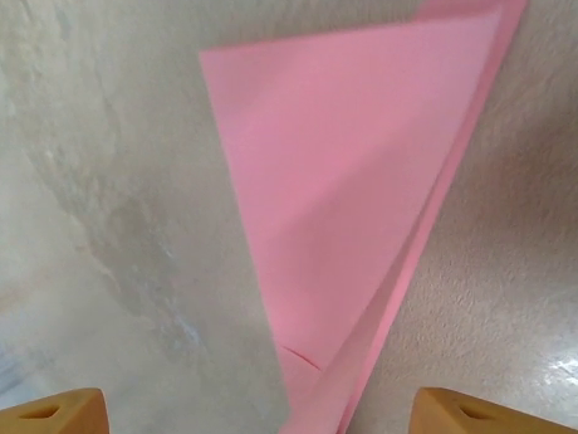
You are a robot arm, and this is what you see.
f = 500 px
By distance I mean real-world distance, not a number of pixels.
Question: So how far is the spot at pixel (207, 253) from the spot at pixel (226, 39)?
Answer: 0.082 meters.

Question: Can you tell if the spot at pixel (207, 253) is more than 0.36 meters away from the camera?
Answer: No.

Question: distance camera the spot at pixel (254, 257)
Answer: 0.167 meters.

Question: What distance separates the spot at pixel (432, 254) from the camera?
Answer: 0.120 meters.

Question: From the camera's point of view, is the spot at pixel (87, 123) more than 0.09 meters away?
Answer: Yes.

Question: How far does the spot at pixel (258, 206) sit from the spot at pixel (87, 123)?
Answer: 0.098 meters.

